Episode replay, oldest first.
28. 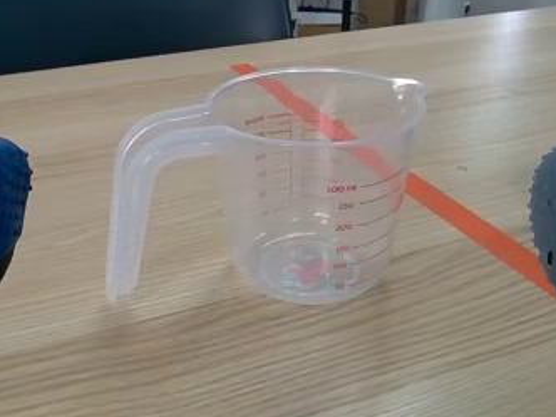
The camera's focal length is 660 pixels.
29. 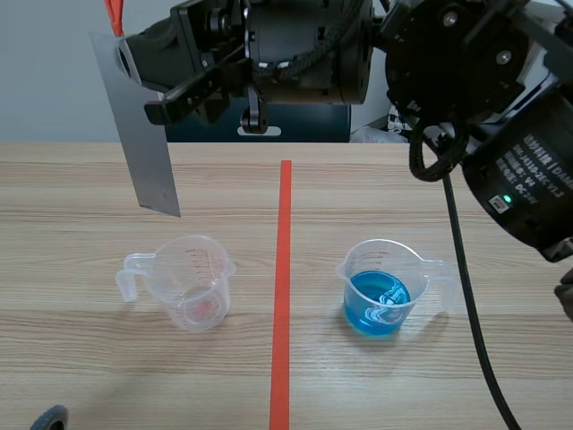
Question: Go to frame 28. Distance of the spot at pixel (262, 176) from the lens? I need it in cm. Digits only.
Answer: 25.6

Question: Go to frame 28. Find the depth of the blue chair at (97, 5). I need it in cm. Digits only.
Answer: 73.1

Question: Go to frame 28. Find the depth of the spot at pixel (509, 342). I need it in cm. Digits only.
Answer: 28.6

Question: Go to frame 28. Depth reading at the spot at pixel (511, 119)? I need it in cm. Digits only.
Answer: 50.9

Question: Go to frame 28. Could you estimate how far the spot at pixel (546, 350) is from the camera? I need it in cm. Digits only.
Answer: 28.2

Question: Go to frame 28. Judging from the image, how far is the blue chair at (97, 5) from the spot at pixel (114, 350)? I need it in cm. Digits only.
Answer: 56.1

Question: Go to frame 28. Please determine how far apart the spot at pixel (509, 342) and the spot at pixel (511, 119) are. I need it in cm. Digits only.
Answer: 26.6

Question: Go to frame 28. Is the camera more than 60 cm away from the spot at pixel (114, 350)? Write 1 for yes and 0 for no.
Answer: 0

